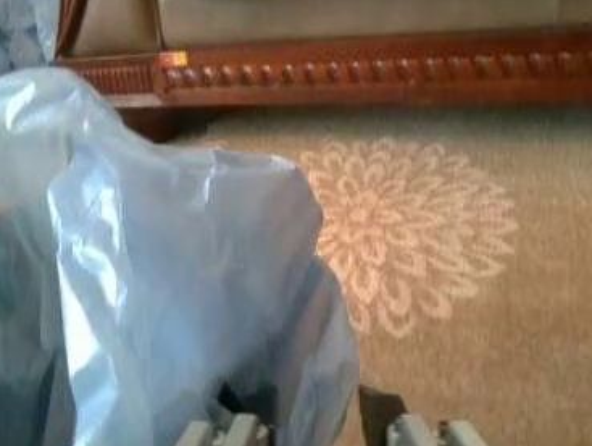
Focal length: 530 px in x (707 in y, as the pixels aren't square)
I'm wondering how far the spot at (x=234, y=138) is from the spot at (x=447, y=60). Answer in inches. Approx. 17.9 inches.
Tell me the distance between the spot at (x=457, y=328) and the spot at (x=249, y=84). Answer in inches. Approx. 20.3 inches.
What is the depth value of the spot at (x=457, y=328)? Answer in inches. Approx. 23.5 inches.
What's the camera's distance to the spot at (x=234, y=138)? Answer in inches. Approx. 42.8 inches.
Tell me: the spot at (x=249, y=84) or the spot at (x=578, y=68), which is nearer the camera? The spot at (x=578, y=68).
